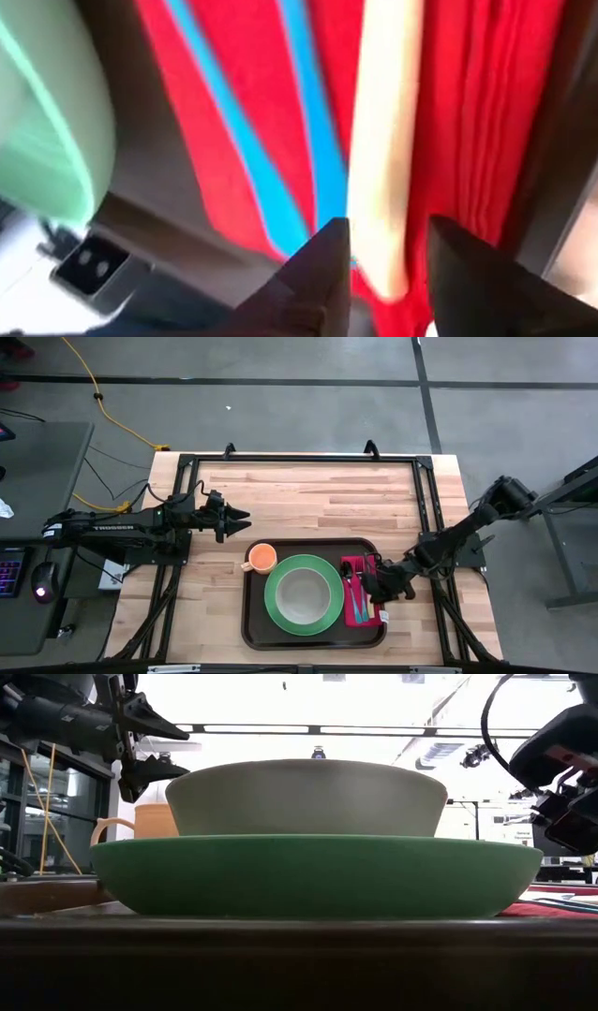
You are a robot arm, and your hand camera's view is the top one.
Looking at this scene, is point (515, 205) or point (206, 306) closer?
point (515, 205)

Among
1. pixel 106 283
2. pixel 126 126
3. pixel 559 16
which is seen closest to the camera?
pixel 559 16

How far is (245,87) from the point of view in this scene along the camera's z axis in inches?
5.05

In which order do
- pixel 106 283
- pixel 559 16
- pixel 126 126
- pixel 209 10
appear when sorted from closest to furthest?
pixel 559 16, pixel 209 10, pixel 126 126, pixel 106 283

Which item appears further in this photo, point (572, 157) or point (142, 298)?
point (142, 298)

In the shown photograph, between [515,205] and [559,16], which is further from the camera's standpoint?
[515,205]

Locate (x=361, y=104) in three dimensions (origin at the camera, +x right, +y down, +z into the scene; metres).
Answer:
(0.014, -0.014, 0.097)

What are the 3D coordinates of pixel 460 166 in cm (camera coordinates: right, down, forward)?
(3.6, 0.0, 9.9)

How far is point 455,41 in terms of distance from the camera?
0.266 ft

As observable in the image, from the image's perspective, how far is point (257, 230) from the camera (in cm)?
17.7

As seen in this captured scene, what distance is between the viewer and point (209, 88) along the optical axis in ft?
0.447

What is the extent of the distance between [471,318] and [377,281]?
58 mm

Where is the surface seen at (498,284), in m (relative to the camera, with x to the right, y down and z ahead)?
(0.030, 0.018, 0.067)

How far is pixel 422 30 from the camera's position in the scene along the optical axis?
8.4 centimetres

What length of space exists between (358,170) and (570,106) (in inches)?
1.89

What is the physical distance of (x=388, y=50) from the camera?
85 mm

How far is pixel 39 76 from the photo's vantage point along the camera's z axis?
0.125m

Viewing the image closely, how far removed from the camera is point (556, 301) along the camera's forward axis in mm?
61

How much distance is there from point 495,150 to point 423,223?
0.104ft

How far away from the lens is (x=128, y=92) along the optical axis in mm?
184

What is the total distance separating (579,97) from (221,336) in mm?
71

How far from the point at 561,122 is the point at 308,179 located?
7.4cm

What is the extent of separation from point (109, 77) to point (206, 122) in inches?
2.26
